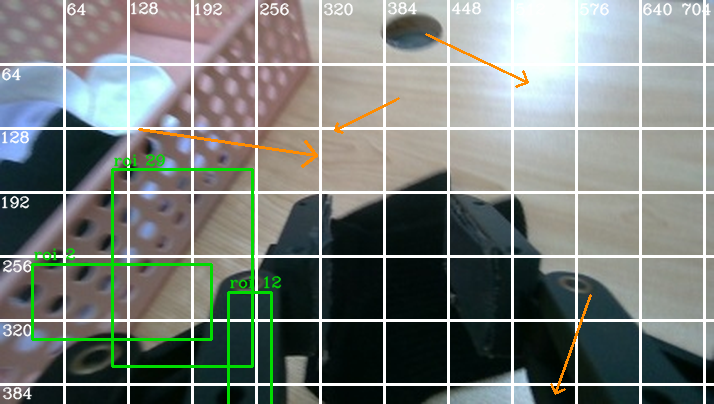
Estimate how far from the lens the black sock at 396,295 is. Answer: ~191 millimetres
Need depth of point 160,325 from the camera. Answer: ~197 millimetres
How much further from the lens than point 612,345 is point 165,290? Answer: ~155 millimetres
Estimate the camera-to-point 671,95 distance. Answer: ~239 millimetres
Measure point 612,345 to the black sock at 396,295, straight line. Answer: ~142 millimetres
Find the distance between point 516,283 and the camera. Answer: ~72 millimetres
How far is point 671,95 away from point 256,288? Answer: ~296 millimetres
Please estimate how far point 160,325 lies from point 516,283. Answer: ~193 millimetres
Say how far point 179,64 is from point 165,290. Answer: ~203 millimetres
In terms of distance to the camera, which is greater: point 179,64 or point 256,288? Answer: Point 179,64
